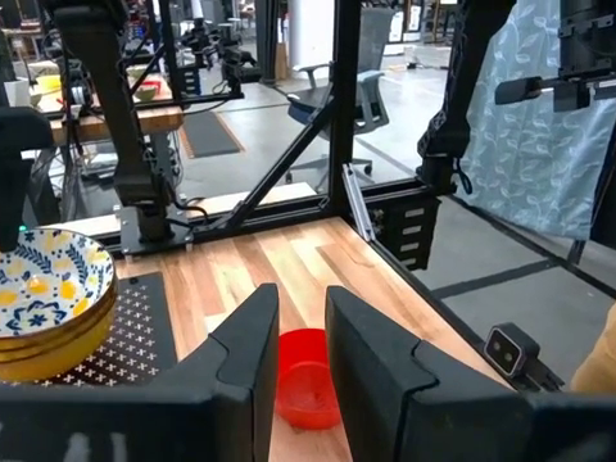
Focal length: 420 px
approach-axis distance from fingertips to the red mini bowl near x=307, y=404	28.0 centimeters
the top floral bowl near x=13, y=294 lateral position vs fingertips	22.4 centimeters to the left
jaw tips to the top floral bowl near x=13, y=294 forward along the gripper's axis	20.7 centimeters
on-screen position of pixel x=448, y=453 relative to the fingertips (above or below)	below
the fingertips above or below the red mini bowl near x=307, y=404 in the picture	above
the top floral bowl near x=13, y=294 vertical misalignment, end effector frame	10.8 centimeters down
